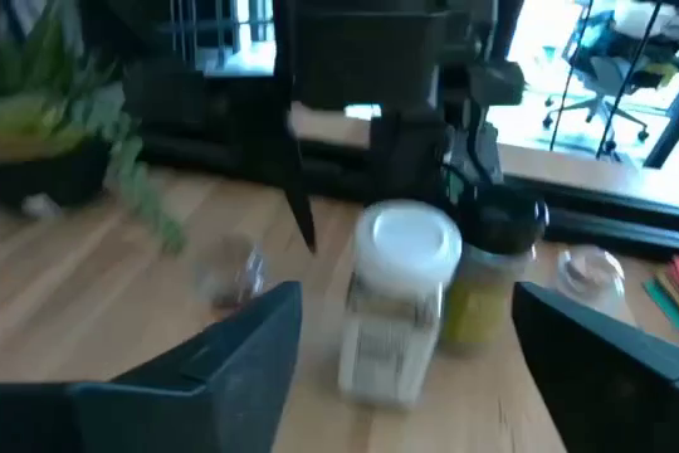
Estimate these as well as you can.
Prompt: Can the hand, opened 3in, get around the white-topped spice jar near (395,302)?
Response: yes

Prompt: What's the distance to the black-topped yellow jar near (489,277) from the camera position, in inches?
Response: 8.2

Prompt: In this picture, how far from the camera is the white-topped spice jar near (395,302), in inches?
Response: 6.8

